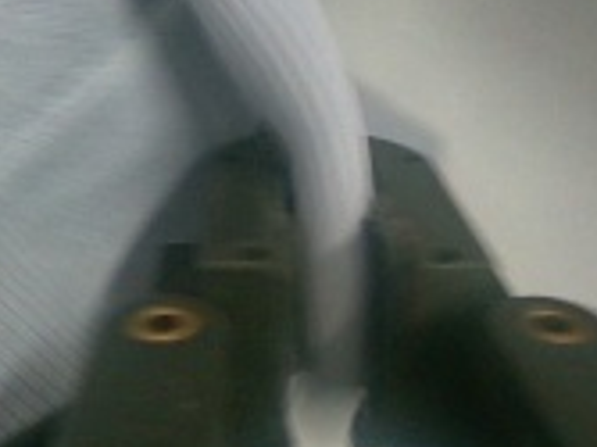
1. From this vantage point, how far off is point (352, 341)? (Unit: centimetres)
Depth: 9.8 centimetres.
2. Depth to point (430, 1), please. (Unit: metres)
I'd estimate 0.163 metres.
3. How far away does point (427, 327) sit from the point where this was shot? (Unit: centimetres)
Around 8.0 centimetres.
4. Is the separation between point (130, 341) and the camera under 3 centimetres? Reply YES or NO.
NO.
